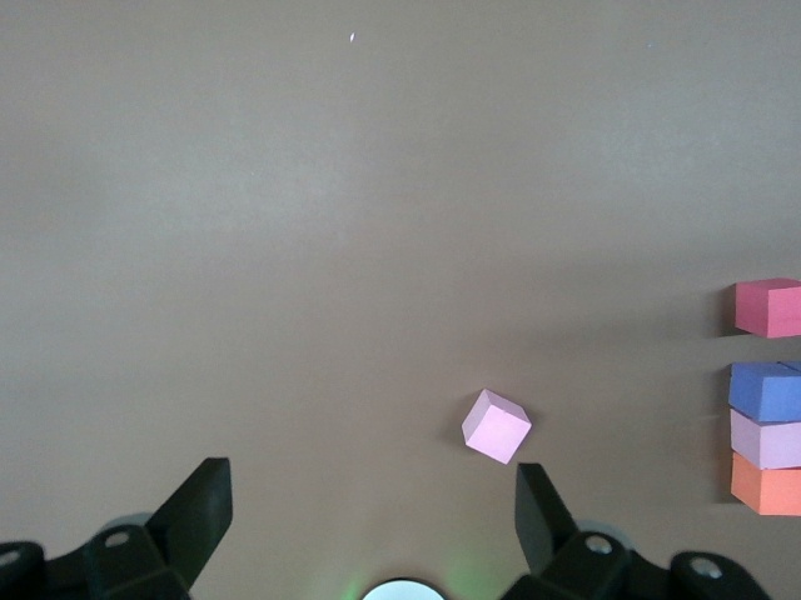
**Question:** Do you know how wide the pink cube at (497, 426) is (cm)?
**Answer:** roughly 7.9 cm

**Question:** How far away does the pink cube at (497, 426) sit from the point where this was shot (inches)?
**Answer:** roughly 23.9 in

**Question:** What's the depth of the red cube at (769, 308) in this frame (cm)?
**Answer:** roughly 57.0 cm

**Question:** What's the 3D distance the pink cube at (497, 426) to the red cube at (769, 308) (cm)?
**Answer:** roughly 35.2 cm

